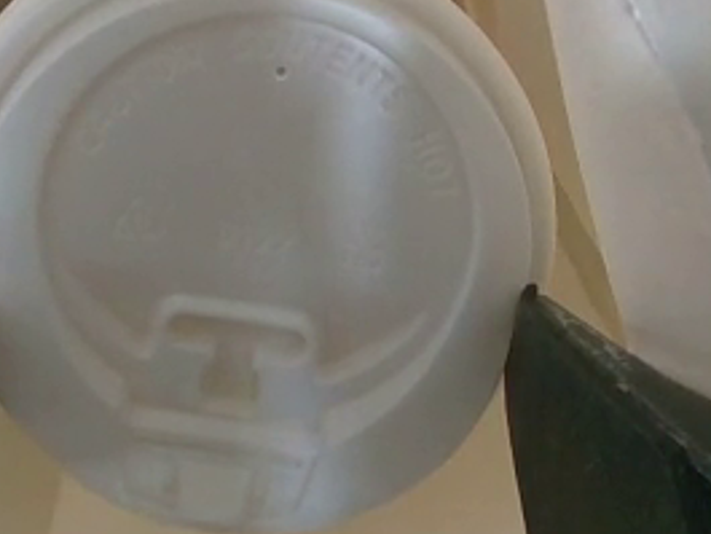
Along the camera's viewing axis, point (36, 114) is 13 cm out.
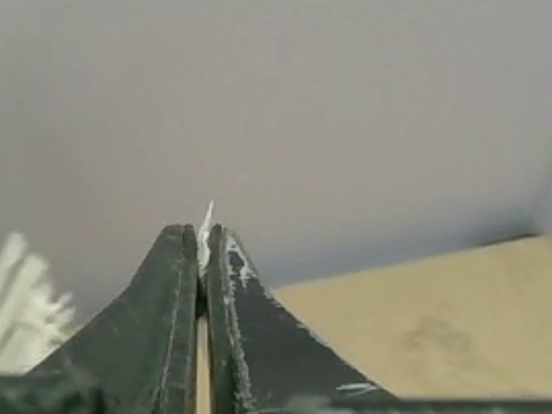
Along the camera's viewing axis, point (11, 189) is 65 cm out.
